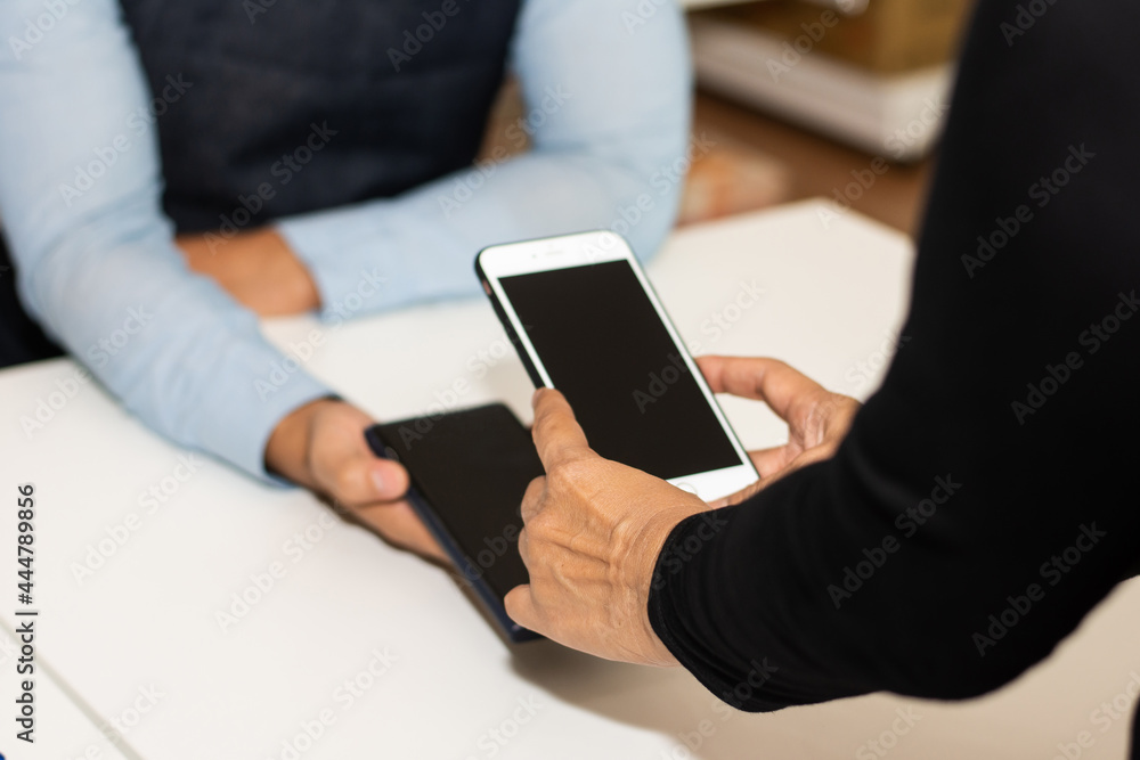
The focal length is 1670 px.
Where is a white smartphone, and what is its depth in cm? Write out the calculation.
Position in the image: (615, 357)
Endpoints: (512, 243), (731, 491)
Span in pixels = √((731 - 512)² + (491 - 243)²) = 331 px
Real span ≈ 15.3 cm
Depth = focal length · real span / span in pixels = 1670 · 15.3 / 331 = 77.2 cm
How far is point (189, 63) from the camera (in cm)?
100.2
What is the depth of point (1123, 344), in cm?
51.4
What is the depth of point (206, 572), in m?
0.74
